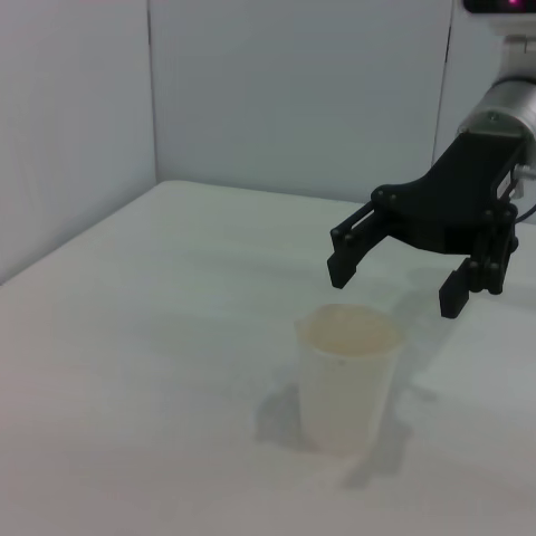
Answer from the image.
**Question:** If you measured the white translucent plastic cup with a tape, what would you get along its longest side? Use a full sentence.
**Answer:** End to end, the white translucent plastic cup spans about 9.9 cm.

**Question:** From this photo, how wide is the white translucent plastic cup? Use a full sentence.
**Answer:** The white translucent plastic cup is roughly 6.0 cm across.

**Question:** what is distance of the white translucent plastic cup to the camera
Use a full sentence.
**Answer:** The white translucent plastic cup has a depth from the camera of 41.2 cm.

